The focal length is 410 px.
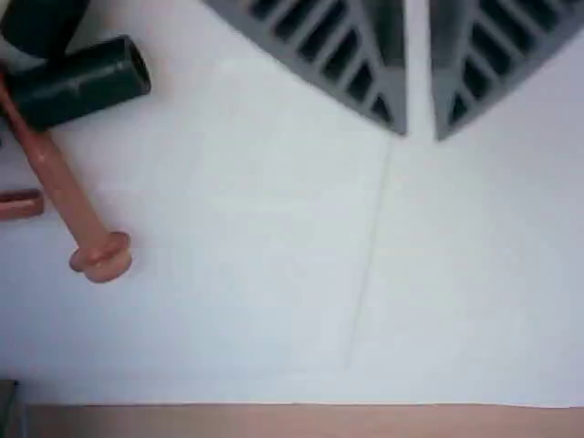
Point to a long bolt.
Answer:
(68, 195)

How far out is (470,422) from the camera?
0.21 m
